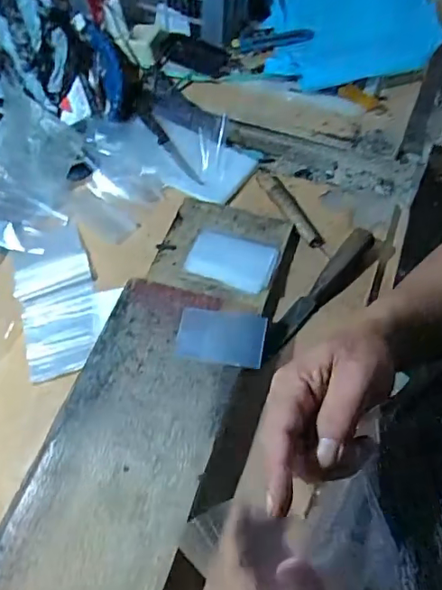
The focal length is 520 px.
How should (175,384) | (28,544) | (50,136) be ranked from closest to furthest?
(28,544)
(175,384)
(50,136)

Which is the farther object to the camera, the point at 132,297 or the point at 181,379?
the point at 132,297

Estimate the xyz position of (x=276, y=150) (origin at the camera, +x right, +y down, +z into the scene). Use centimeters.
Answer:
(8.6, -22.4, 82.4)

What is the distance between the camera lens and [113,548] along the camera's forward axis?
490 millimetres

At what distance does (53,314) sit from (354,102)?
1.787 ft

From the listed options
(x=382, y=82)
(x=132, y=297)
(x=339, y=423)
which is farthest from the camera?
(x=382, y=82)

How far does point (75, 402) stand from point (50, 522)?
0.423ft

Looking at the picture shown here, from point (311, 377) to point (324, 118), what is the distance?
23.01 inches

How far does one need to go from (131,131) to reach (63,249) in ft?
0.71

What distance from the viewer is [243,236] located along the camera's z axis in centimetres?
71.3

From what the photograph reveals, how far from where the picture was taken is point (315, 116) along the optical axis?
80.4 centimetres

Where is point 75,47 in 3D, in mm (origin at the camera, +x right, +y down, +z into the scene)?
(-219, -371, 814)

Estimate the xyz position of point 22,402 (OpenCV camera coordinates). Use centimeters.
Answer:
(-24.9, 13.5, 65.0)

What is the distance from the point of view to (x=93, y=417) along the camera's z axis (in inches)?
22.29

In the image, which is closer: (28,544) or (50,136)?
(28,544)

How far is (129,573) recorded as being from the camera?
48.0cm

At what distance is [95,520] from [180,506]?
85 millimetres

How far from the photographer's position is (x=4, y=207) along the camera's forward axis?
30.89 inches

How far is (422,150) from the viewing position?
844mm

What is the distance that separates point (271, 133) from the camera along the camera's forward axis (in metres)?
0.85

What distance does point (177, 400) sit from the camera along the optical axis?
57.3cm

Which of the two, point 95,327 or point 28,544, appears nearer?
point 28,544

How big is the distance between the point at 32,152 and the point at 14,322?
0.25m
